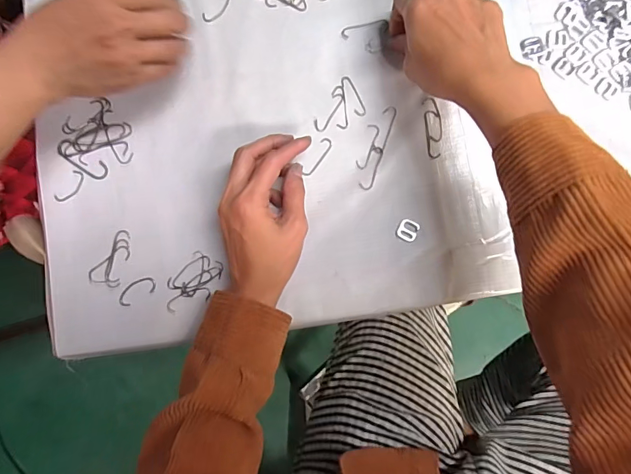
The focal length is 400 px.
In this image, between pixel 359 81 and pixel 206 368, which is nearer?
pixel 206 368

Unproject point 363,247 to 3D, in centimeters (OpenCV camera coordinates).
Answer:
(4.2, 0.8, 36.0)

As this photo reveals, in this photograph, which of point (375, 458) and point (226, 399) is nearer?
point (226, 399)

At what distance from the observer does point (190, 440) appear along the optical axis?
295 millimetres

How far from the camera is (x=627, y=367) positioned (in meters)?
0.22

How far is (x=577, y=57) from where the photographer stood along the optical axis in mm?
362

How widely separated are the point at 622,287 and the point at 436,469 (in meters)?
0.29

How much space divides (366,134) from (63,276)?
0.31 meters

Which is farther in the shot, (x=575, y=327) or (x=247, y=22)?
(x=247, y=22)

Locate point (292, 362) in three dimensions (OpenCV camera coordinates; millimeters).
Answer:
(-69, 349, 1166)

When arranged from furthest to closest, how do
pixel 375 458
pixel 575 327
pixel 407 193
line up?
pixel 375 458 → pixel 407 193 → pixel 575 327

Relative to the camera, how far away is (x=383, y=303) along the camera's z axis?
362mm

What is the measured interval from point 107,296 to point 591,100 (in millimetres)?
470

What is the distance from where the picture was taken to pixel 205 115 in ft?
1.18

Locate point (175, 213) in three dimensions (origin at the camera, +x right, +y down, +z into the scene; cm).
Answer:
(-13.0, -2.3, 36.3)

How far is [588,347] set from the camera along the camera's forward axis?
0.23 metres

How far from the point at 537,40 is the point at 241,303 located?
1.135ft

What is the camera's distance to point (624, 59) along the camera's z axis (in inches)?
14.20

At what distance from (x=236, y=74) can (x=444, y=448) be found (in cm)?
43.4

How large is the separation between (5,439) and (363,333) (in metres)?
1.31

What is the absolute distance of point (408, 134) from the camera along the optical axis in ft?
1.19

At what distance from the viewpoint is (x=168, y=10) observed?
0.948 feet

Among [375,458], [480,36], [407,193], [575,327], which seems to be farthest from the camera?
[375,458]
